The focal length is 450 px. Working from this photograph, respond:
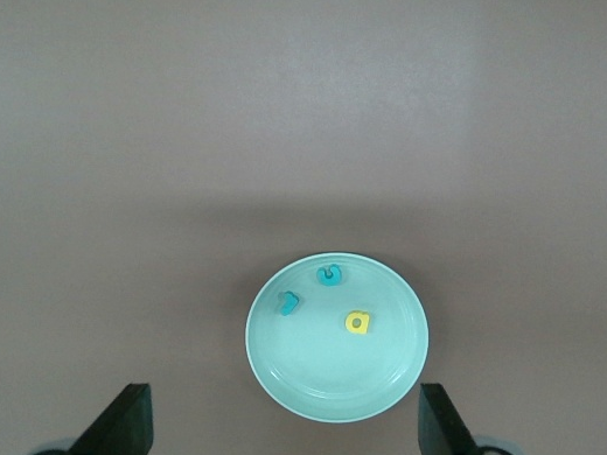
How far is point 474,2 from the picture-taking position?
437 millimetres

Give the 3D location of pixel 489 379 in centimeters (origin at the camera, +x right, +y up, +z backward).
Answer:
(21.3, -17.4, -51.2)

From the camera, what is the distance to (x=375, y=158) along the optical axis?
47.2cm

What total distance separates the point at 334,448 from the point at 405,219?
0.944 ft

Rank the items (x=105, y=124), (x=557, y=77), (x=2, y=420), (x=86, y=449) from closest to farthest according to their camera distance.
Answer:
(x=86, y=449), (x=557, y=77), (x=105, y=124), (x=2, y=420)

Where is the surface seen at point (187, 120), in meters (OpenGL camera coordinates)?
(-0.122, 0.112, -0.476)

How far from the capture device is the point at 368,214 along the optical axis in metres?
0.484

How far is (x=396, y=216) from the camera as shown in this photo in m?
0.483

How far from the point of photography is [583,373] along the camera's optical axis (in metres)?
0.504

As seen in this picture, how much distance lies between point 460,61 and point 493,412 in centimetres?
39.5

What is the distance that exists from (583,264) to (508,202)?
0.109 m

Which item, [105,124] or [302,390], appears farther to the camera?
[302,390]

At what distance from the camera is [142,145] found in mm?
484

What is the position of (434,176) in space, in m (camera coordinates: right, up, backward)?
(0.138, 0.054, -0.472)

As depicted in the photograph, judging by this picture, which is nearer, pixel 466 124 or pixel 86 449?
pixel 86 449

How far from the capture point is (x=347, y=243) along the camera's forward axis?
0.492m

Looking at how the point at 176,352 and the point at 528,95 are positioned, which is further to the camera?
the point at 176,352

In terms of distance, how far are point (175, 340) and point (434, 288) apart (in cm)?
30.0

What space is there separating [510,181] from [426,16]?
0.189 m

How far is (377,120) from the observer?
46.5 cm

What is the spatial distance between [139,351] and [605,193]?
0.544 meters

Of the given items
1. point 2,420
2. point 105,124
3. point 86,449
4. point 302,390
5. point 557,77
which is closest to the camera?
point 86,449

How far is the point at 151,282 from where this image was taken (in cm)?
51.3
